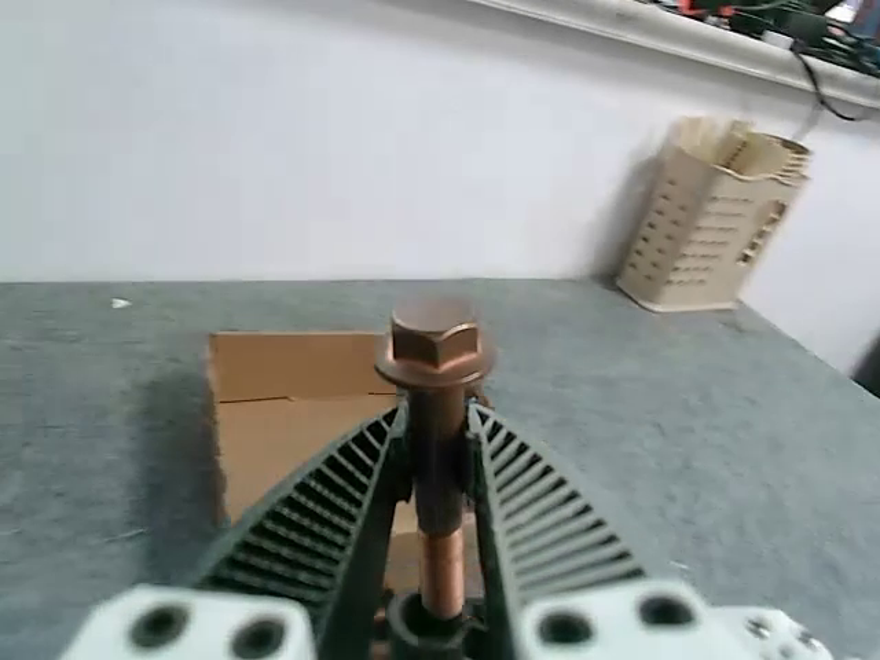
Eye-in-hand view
(1) Based on this photo, what's the distance between the beige slotted holder at (708, 212) and the copper bolt at (436, 351)?
Solution: 607mm
(2) Tell me how long the beige slotted holder is, end to end.
Solution: 219mm
(3) From the camera, how far is the beige slotted holder?
Solution: 635mm
